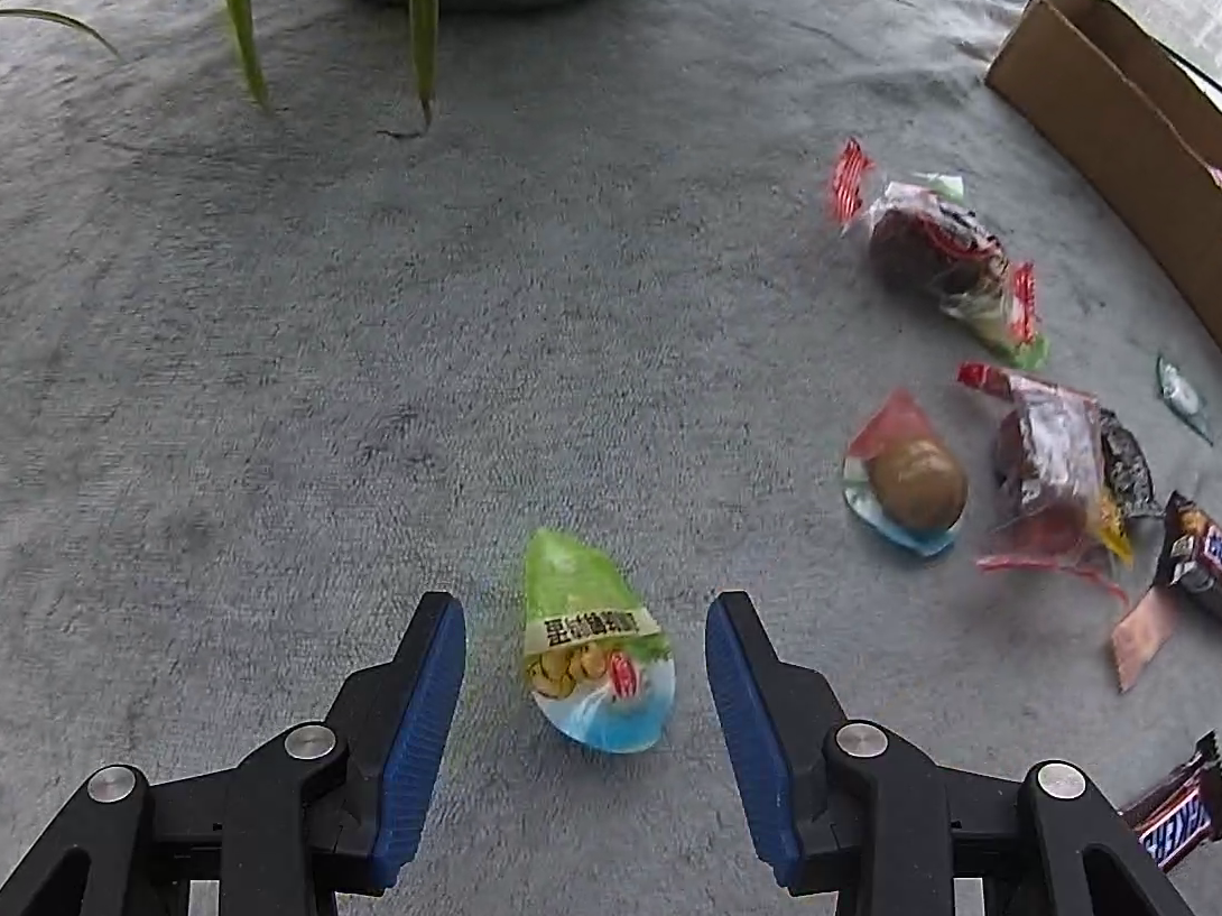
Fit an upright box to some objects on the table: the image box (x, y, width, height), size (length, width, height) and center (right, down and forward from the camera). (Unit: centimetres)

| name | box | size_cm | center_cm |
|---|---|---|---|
| clear plastic snack bag | [524, 528, 151, 225] | [4.8, 3.0, 2.3] | [-0.5, 3.8, 13.8] |

